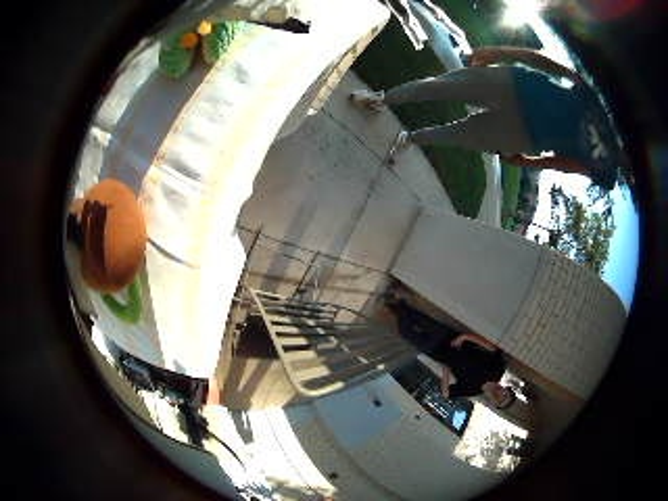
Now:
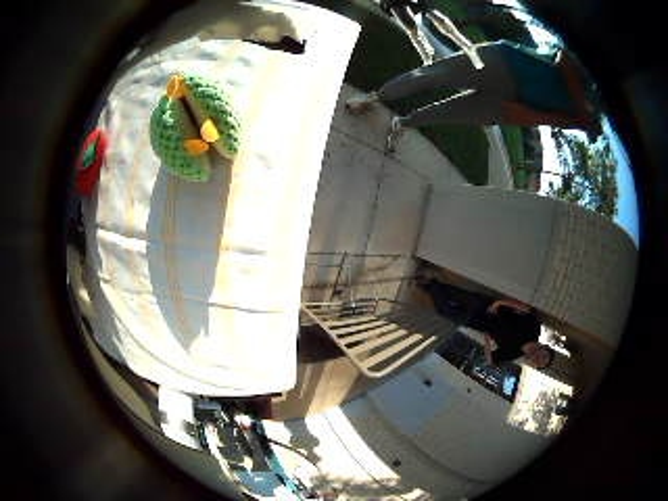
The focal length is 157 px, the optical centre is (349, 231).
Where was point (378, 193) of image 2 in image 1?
[368, 200]
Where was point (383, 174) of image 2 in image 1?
[376, 182]
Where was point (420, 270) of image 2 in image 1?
[391, 288]
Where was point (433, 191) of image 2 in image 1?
[421, 213]
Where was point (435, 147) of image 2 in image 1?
[434, 172]
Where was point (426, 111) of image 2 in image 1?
[433, 130]
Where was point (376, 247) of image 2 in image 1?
[352, 254]
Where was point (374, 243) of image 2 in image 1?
[351, 249]
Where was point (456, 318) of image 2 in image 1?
[418, 344]
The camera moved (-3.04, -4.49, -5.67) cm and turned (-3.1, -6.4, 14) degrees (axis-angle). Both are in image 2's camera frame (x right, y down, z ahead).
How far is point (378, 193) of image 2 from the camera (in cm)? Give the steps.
Same point in image 1: (368, 200)
Lens distortion: small
Corrected for the turn = (368, 200) rotated by (3.1, 6.4, -14) degrees = (377, 185)
Parallax in y = 185 − 193 = -8 px, too small to triangulate
Depth by eye ≈ 119.2 cm
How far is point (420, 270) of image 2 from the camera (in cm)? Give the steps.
Same point in image 1: (391, 288)
Lens distortion: small
Corrected for the turn = (391, 288) rotated by (3.1, 6.4, -14) degrees = (421, 267)
Parallax in y = 267 − 270 = -3 px, too small to triangulate
Depth by eye ≈ 175.1 cm
